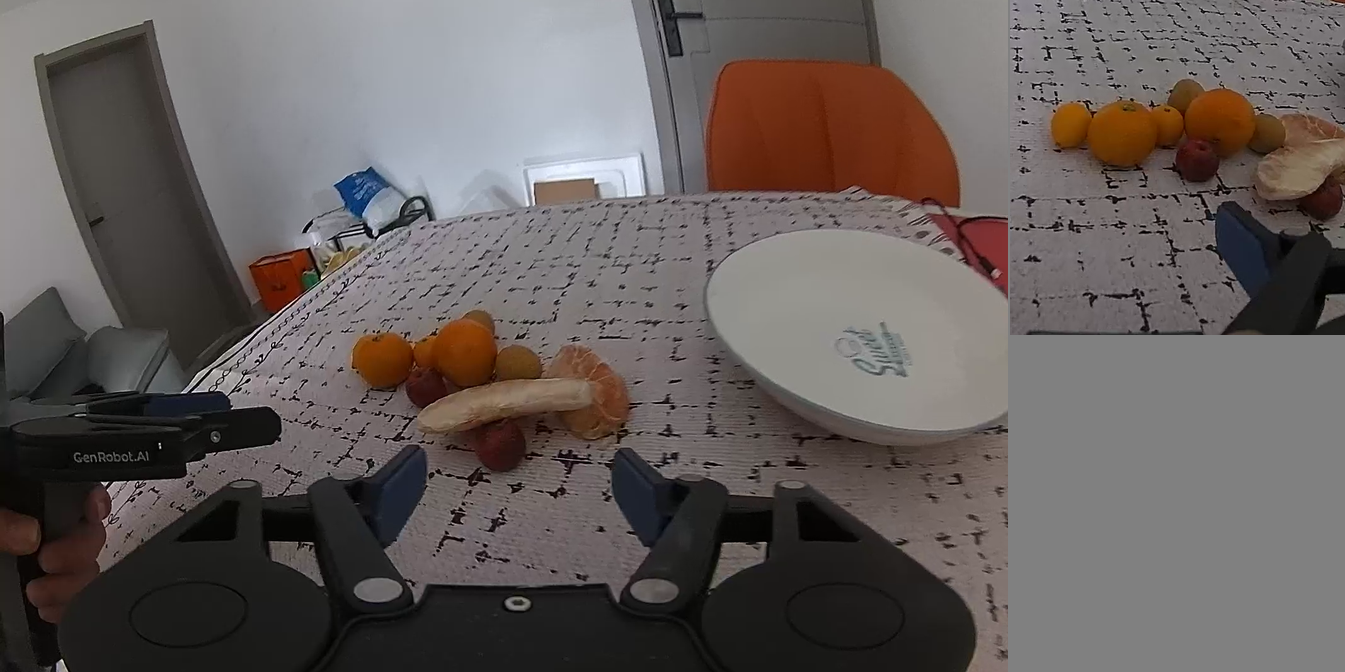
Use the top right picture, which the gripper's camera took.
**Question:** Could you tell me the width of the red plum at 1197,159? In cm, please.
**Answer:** 2.5 centimetres.

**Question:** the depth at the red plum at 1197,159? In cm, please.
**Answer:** 24.7 centimetres.

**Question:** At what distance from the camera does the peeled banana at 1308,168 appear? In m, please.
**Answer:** 0.232 metres.

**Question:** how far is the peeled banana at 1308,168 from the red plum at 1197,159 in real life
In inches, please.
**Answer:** 2.5 inches.

